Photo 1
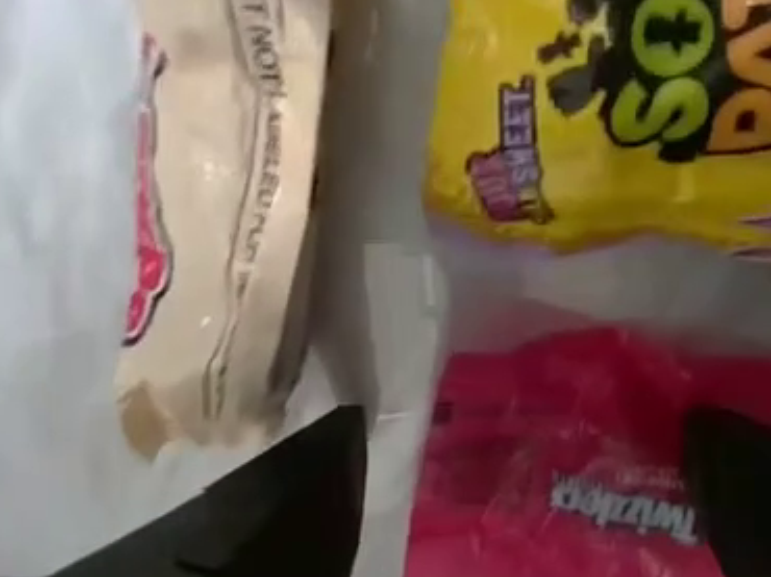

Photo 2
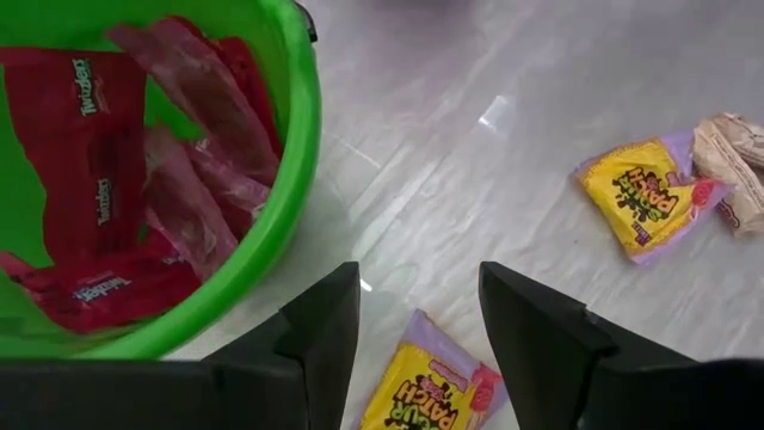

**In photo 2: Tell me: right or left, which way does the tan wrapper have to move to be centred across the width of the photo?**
left

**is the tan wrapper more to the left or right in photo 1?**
left

